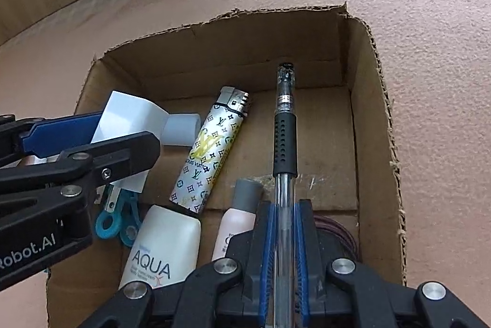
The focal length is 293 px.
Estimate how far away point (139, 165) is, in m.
0.13
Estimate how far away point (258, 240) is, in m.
0.09
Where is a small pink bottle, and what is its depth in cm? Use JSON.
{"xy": [236, 217], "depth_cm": 14.5}
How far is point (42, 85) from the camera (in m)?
0.27
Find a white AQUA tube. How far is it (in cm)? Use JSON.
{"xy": [162, 255], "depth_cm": 13.6}
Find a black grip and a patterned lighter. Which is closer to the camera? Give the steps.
Black grip: at (285, 146), depth ≈ 12.3 cm
Patterned lighter: at (211, 155), depth ≈ 16.6 cm
Depths: 12.3 < 16.6
Closer: black grip
